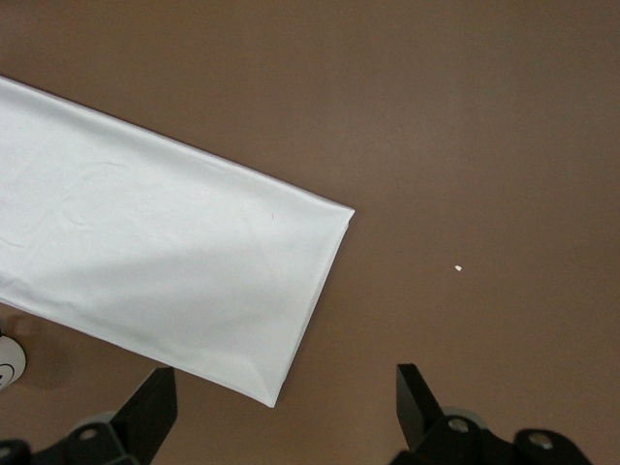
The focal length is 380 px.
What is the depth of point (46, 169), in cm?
59.1
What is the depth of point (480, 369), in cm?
61.0
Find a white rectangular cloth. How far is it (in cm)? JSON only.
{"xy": [175, 254], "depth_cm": 60.2}
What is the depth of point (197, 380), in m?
0.627
